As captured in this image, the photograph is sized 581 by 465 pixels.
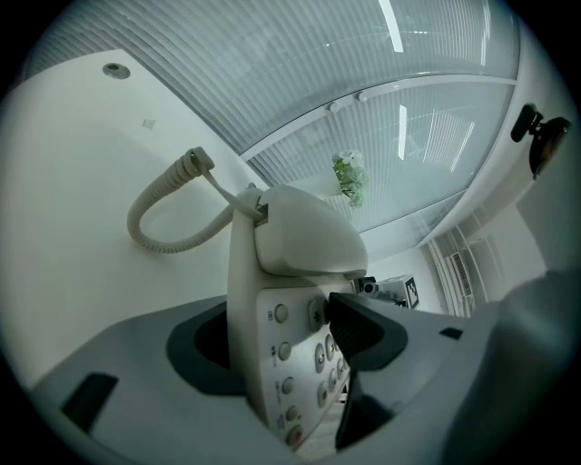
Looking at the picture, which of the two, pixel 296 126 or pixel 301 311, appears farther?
pixel 296 126

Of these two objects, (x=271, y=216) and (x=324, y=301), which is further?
(x=324, y=301)

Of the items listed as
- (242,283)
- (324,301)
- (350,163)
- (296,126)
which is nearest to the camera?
(242,283)

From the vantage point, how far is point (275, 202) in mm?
62

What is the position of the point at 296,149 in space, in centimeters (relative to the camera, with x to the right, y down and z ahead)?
(1.8, -29.2, 44.5)

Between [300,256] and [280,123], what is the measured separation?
451 mm

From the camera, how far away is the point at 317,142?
42.7cm

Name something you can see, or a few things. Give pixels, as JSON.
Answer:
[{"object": "keypad", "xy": [309, 359]}, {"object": "coiled cord", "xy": [155, 234]}]

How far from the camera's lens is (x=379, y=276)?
102.07 inches

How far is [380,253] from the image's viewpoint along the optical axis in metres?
2.09

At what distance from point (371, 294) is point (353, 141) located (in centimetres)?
50.6

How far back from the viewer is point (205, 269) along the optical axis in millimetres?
186

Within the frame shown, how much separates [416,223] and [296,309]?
1.81m

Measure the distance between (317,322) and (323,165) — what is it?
0.56m

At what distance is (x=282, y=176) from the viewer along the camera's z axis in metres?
0.55

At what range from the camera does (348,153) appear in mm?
237

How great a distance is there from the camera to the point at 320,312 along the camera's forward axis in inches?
3.28

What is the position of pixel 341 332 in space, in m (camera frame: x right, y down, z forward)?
(0.032, 0.065, 0.072)
